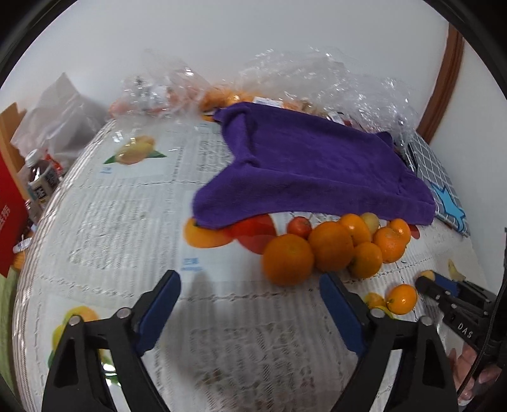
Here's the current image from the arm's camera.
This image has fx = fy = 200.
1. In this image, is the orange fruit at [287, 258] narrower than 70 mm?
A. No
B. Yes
B.
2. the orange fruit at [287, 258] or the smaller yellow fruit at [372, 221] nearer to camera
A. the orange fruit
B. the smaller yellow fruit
A.
